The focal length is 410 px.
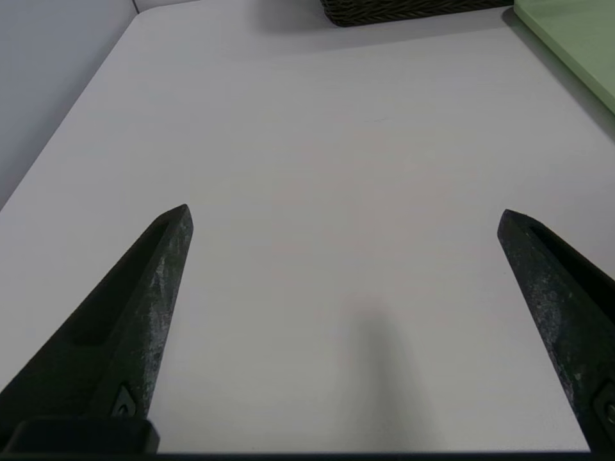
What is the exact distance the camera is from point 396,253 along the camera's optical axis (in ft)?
0.711

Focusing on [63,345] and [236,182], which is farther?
[236,182]

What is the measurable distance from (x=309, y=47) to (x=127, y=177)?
219mm

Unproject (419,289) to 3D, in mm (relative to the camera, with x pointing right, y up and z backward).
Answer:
(55, -28, -200)

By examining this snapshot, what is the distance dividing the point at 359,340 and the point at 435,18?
36.2 cm

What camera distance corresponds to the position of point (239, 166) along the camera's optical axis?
0.942 ft

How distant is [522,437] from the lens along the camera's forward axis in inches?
5.91

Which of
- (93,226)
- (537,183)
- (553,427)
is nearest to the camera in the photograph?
(553,427)

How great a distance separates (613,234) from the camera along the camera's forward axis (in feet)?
0.675

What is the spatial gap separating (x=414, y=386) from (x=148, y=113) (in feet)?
1.017

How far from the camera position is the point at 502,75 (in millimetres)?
321

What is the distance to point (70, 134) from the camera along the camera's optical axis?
0.352 m

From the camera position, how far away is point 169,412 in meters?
0.175

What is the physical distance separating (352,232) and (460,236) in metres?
0.057

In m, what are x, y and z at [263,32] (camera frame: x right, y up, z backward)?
(-0.047, 0.214, -0.446)

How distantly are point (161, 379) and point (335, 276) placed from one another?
0.095m

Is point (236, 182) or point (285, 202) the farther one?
point (236, 182)

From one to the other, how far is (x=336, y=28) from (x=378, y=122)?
184 mm

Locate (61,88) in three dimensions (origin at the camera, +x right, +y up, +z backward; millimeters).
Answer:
(-236, 136, -396)

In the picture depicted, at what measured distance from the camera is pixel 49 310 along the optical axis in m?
0.222

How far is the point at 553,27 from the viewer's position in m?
0.361

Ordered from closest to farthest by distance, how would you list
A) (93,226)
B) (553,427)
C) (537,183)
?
1. (553,427)
2. (537,183)
3. (93,226)

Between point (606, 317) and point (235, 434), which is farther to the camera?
point (235, 434)
